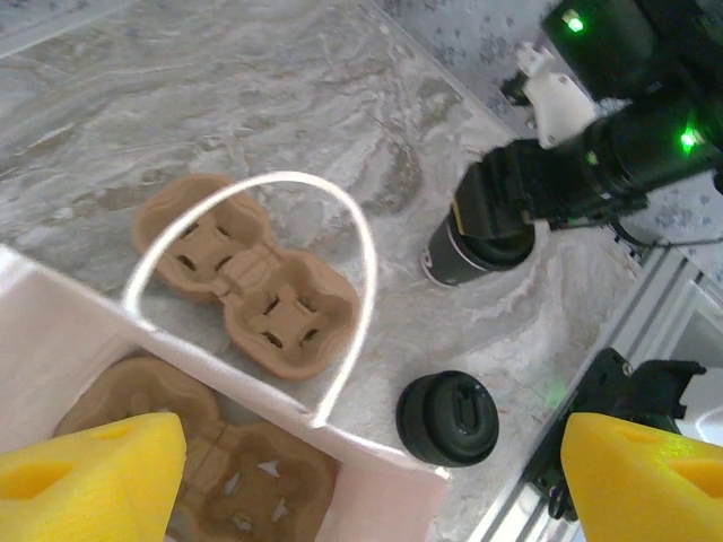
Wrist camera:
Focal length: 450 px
### Suppose the loose black lid at pixel (447, 418) is dragged straight away from the brown cup carrier at pixel (226, 474). Which way does it move in the camera's view, left or right?
right

### If the brown cup carrier at pixel (226, 474) were knocked directly away from the takeout coffee at pixel (456, 258), would it slide toward the left or right edge of the picture?
left

### Measuring the takeout coffee at pixel (456, 258)'s sideways offset from the gripper along the camera's left-to-right axis, is it positive or negative?
positive

